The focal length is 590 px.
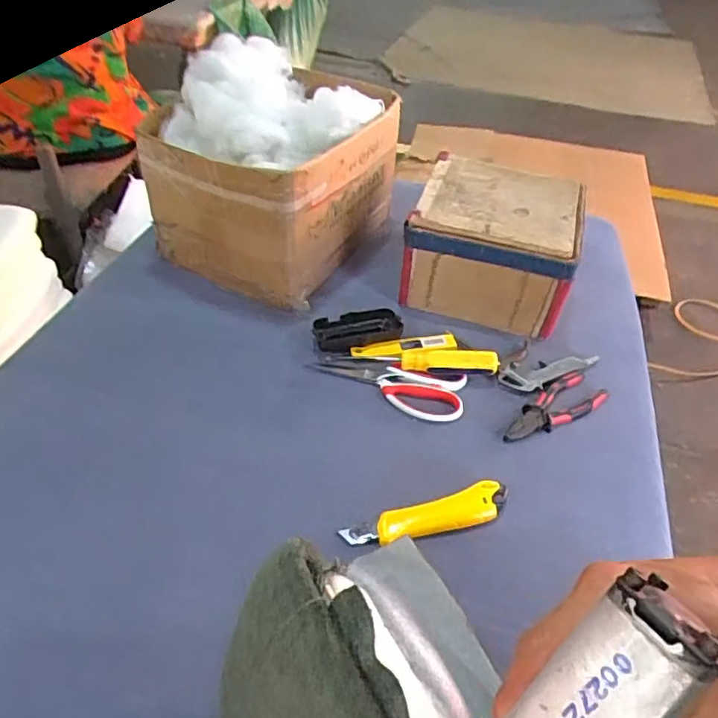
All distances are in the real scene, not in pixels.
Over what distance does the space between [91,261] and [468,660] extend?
1620 mm

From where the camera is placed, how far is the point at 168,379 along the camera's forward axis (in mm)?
667

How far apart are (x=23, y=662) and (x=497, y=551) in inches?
16.10

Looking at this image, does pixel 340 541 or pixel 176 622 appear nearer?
pixel 176 622

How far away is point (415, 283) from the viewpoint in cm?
77.4

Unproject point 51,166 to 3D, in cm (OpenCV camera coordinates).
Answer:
(-81.6, -51.0, 155.7)

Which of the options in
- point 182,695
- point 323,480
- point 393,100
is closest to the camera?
point 182,695

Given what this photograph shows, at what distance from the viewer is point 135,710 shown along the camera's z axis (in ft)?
1.466

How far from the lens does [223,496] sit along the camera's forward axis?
56.4 centimetres

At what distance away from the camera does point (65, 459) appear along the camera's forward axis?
59.5 centimetres

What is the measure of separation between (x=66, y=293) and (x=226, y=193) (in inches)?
41.96

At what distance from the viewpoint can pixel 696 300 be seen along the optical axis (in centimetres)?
213.7

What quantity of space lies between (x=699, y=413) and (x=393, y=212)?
1305mm

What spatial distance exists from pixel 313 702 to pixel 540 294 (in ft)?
1.835

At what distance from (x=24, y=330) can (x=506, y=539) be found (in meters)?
1.401

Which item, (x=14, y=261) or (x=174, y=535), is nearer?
(x=174, y=535)

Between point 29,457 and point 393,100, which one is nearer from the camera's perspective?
point 29,457

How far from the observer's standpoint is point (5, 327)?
4.857ft

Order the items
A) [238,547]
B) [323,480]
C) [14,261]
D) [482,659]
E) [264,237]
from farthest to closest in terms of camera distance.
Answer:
1. [14,261]
2. [264,237]
3. [323,480]
4. [238,547]
5. [482,659]

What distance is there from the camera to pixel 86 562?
0.517 metres

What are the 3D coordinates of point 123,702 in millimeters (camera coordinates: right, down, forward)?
(-180, 263, 449)

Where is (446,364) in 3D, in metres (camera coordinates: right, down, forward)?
(0.104, 0.007, 0.698)

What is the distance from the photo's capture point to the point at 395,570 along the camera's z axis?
13.65 inches
